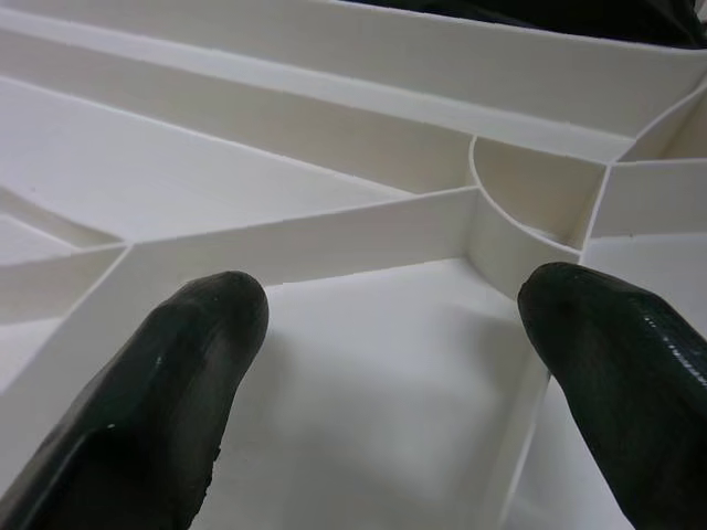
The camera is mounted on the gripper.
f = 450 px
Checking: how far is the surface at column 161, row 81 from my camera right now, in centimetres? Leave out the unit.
19.1

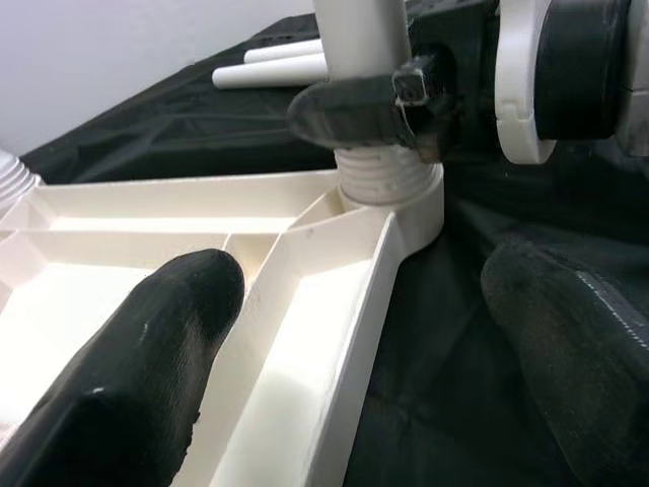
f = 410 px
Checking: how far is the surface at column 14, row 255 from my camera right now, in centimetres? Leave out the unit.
27.7

